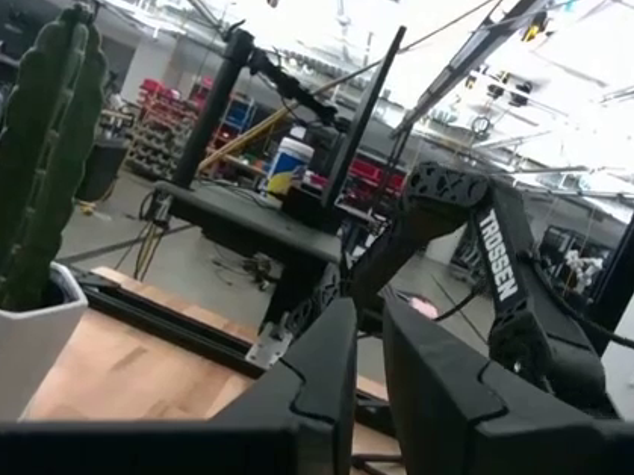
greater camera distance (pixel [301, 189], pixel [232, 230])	Pixel [301, 189]
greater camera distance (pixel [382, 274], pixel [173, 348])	Pixel [173, 348]
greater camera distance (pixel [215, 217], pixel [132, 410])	Pixel [215, 217]
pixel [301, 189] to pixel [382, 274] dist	94.3 cm
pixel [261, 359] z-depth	76.3 cm
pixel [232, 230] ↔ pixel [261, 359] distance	49.6 cm
